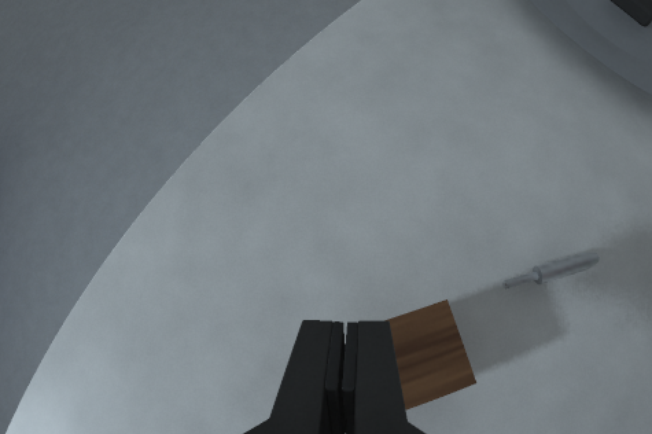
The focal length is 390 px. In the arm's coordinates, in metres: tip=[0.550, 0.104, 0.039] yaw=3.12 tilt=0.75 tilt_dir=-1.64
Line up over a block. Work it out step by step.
Block: at (430, 355)
Spot straight below the gripper: (351, 357)
Gap right in the image ≈ 0.027 m
Gap up in the image ≈ 0.001 m
Image right, in the arm's axes = (cos(yaw), sin(yaw)) = (cos(3.12), sin(3.12)) = (-1.000, 0.022)
Image up, in the arm's axes = (-sin(yaw), cos(yaw)) = (-0.022, -1.000)
Move = gap right × image right + gap up × image up = 0.027 × (-1.000, 0.022) + 0.001 × (-0.022, -1.000) = (-0.027, 0.000) m
New position = tip + move = (0.550, 0.104) + (-0.027, 0.000) = (0.523, 0.104) m
Distance to move = √((-0.027)² + 0.000²) = 0.027 m
Lined up before moving (within 0.02 m)? 0.027 ≥ 0.02, so no
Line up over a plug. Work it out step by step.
Plug: at (555, 269)
Spot straight below the gripper: (351, 357)
Gap right in the image ≈ 0.092 m
Gap up in the image ≈ 0.036 m
Image right, in the arm's axes = (cos(yaw), sin(yaw)) = (cos(3.12), sin(3.12)) = (-1.000, 0.022)
Image up, in the arm's axes = (-sin(yaw), cos(yaw)) = (-0.022, -1.000)
Move = gap right × image right + gap up × image up = 0.092 × (-1.000, 0.022) + 0.036 × (-0.022, -1.000) = (-0.093, -0.034) m
New position = tip + move = (0.550, 0.104) + (-0.093, -0.034) = (0.457, 0.070) m
Distance to move = √((-0.093)² + (-0.034)²) = 0.099 m
Lined up before moving (within 0.02 m)? 0.099 ≥ 0.02, so no
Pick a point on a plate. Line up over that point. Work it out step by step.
Plate: at (604, 29)
Spot straight below the gripper: (351, 357)
Gap right in the image ≈ 0.188 m
Gap up in the image ≈ 0.221 m
Image right, in the arm's axes = (cos(yaw), sin(yaw)) = (cos(3.12), sin(3.12)) = (-1.000, 0.022)
Image up, in the arm's axes = (-sin(yaw), cos(yaw)) = (-0.022, -1.000)
Move = gap right × image right + gap up × image up = 0.188 × (-1.000, 0.022) + 0.221 × (-0.022, -1.000) = (-0.193, -0.217) m
New position = tip + move = (0.550, 0.104) + (-0.193, -0.217) = (0.357, -0.113) m
Distance to move = √((-0.193)² + (-0.217)²) = 0.290 m
Lined up before moving (within 0.02 m)? 0.290 ≥ 0.02, so no
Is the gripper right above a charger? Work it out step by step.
Charger: at (634, 2)
Spot straight below the gripper: (351, 357)
Gap right in the image ≈ 0.227 m
Gap up in the image ≈ 0.254 m
Image right, in the arm's axes = (cos(yaw), sin(yaw)) = (cos(3.12), sin(3.12)) = (-1.000, 0.022)
Image up, in the arm's axes = (-sin(yaw), cos(yaw)) = (-0.022, -1.000)
Move = gap right × image right + gap up × image up = 0.227 × (-1.000, 0.022) + 0.254 × (-0.022, -1.000) = (-0.233, -0.249) m
New position = tip + move = (0.550, 0.104) + (-0.233, -0.249) = (0.317, -0.145) m
Distance to move = √((-0.233)² + (-0.249)²) = 0.341 m
Lined up (within 0.02 m)? 0.341 ≥ 0.02, so no
